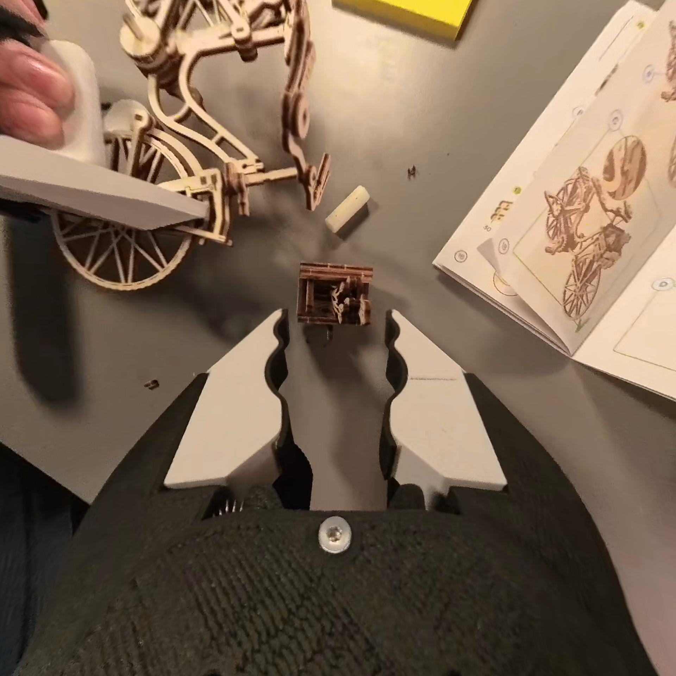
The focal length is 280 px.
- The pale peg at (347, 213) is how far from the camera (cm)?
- I'd estimate 15.7 cm.
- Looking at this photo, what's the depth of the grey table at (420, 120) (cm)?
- About 16.2 cm.
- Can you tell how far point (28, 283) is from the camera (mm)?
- Maybe 182 mm.
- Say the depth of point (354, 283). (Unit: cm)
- That's 13.9 cm.
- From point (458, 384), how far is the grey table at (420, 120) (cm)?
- My estimate is 15.7 cm.
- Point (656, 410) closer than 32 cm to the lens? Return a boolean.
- True
